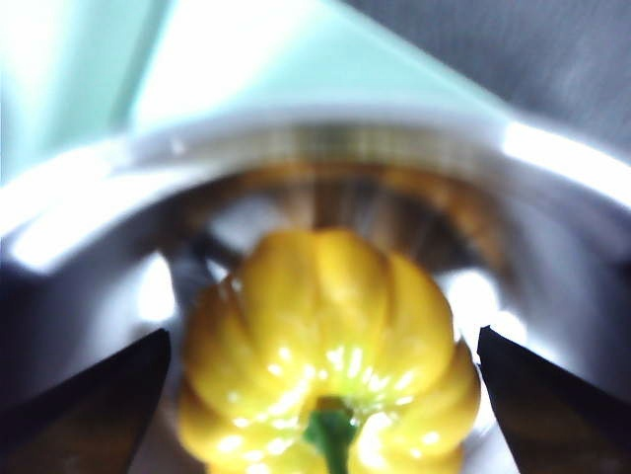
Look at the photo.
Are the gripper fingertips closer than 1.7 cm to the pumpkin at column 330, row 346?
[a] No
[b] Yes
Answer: a
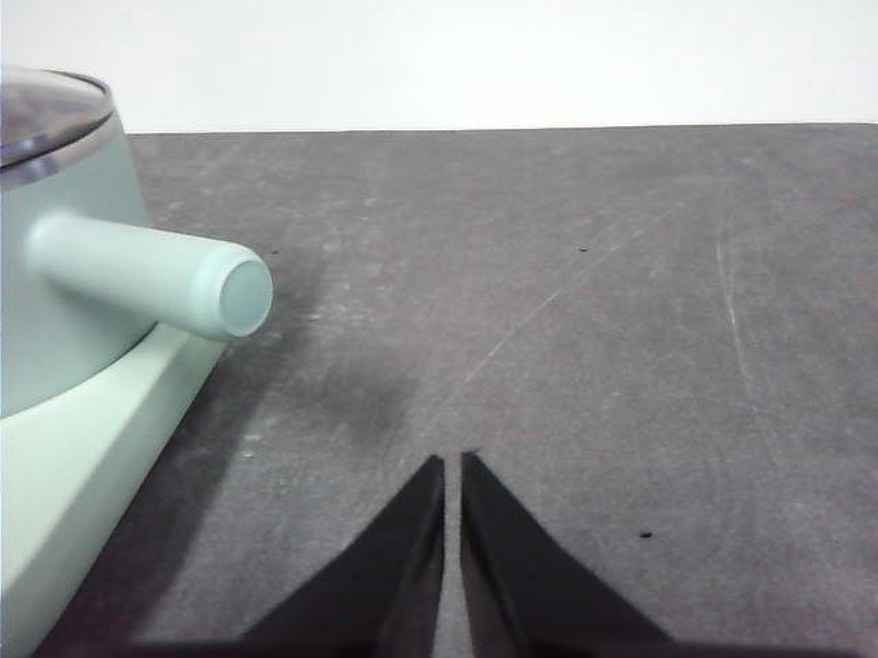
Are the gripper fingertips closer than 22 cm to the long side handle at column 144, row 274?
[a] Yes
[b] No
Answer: a
